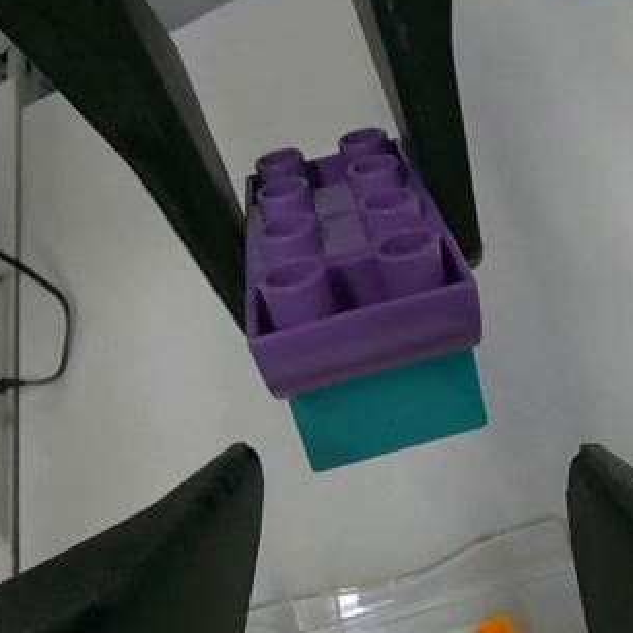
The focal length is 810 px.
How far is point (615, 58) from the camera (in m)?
0.478
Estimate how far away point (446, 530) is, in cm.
40.1
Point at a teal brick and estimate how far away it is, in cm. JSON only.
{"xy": [390, 409], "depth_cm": 12.4}
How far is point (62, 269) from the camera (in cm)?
56.7
